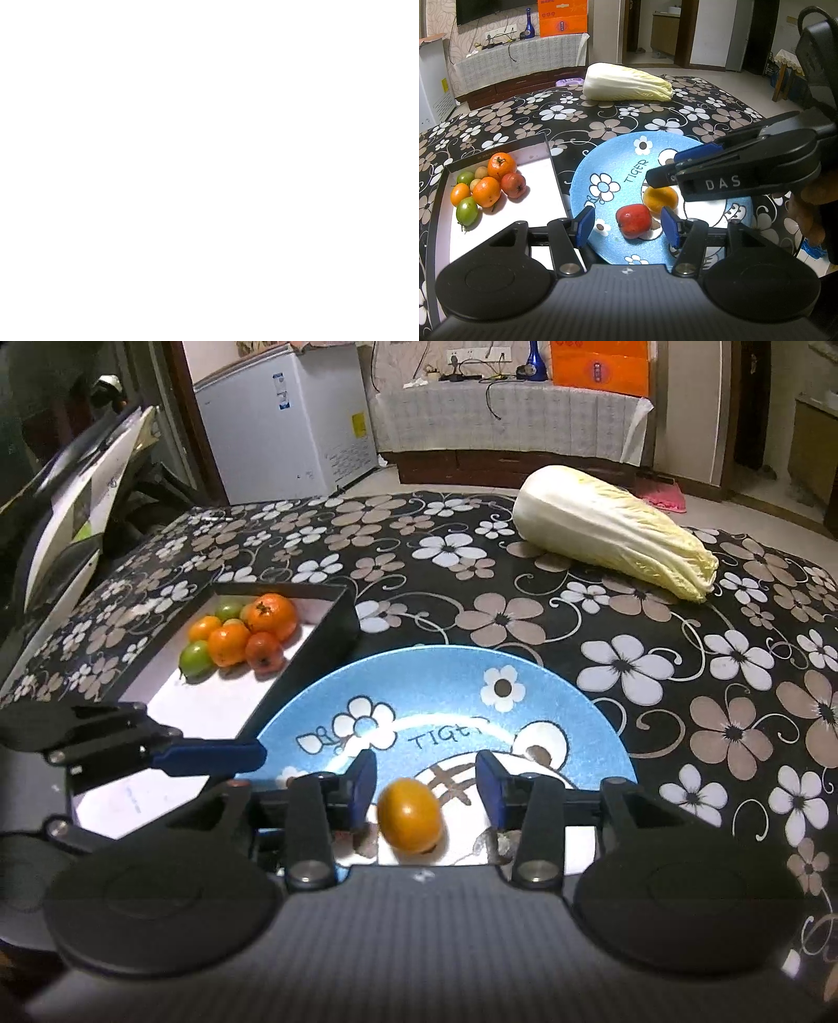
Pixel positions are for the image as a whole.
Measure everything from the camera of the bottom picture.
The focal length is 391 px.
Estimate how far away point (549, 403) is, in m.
1.258
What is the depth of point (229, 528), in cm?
56.3
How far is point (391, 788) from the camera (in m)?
0.173
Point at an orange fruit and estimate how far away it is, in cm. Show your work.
Position in the image: (409, 816)
Endpoints: (376, 822), (441, 811)
Size in the image = sqrt((441 - 376)^2 + (822 - 811)^2) = 66 px
True size: about 3.0 cm
Distance = focal length * true size / size in the image = 391 * 3.0 / 66 = 17.8 cm
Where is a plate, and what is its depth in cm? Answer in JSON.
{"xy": [446, 677], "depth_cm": 23.6}
